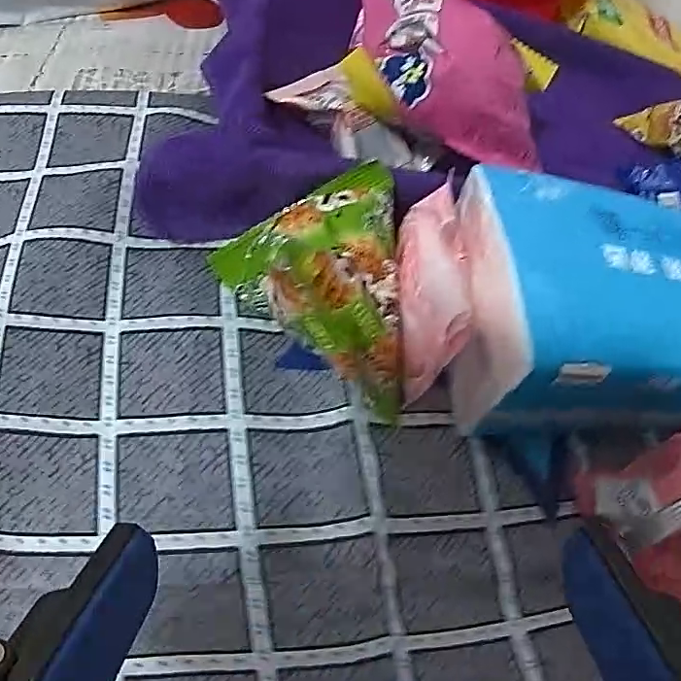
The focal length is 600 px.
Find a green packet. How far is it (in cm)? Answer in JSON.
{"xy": [319, 265], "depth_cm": 16.7}
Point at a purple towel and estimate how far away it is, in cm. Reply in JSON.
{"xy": [205, 187], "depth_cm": 20.5}
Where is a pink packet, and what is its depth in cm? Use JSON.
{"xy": [431, 265], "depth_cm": 19.0}
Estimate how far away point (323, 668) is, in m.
0.153
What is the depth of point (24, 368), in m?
0.180
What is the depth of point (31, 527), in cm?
15.6
